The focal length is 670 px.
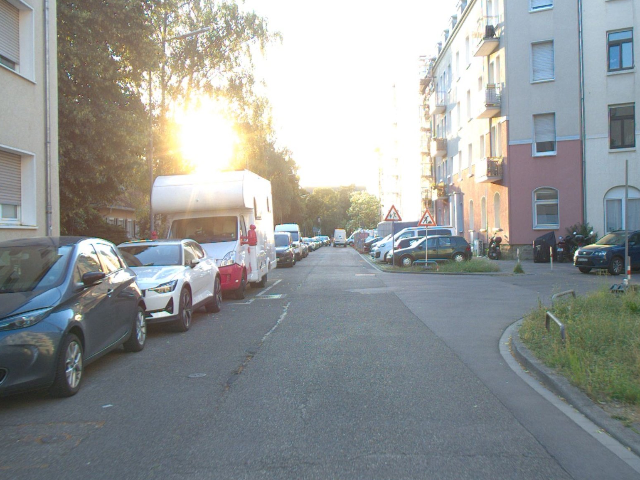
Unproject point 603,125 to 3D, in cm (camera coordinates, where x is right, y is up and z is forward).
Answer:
(1371, 528, 3168)

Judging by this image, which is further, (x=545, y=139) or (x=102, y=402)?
(x=545, y=139)

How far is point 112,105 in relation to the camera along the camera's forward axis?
2435 cm

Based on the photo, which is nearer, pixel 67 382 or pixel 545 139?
pixel 67 382

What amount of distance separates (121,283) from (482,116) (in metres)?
31.0

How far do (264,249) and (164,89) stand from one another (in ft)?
46.3

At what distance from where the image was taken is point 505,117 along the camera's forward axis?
1345 inches

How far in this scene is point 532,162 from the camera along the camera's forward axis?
33.4 metres

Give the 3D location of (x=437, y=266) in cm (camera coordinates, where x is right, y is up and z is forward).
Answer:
(483, -103, 2727)

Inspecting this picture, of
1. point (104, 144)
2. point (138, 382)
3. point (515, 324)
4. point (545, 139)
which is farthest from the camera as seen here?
point (545, 139)

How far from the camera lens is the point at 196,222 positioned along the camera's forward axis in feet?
56.6

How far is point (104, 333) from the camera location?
7724 mm

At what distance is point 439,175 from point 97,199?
40.2m

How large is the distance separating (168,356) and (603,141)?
2809cm

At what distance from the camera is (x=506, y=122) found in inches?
1343

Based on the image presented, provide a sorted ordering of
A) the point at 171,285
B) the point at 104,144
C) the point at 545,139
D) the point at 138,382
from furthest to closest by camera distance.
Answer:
1. the point at 545,139
2. the point at 104,144
3. the point at 171,285
4. the point at 138,382

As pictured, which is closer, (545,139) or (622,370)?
(622,370)

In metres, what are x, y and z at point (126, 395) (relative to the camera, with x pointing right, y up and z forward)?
(-2.00, -1.53, 7.08)

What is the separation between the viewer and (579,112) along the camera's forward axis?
32.3 meters

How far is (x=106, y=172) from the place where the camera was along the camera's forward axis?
74.3ft

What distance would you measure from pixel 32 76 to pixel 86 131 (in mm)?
6786

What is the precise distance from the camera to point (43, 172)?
51.5ft

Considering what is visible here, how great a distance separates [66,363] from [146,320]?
333 cm
